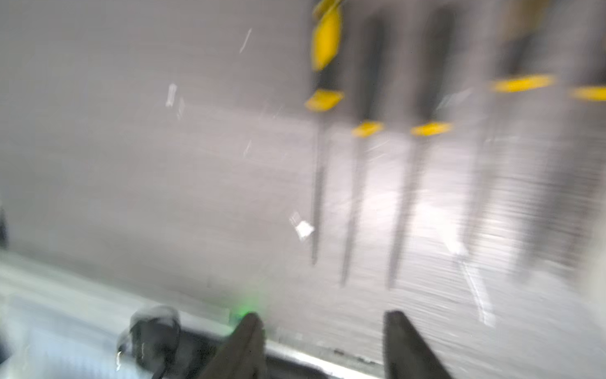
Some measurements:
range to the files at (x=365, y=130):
16 centimetres
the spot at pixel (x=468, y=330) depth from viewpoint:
19 centimetres
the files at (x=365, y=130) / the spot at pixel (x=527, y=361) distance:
19 centimetres
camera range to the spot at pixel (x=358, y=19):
14 centimetres
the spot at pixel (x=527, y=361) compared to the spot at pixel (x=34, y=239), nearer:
the spot at pixel (x=527, y=361)
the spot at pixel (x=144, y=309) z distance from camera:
28 centimetres
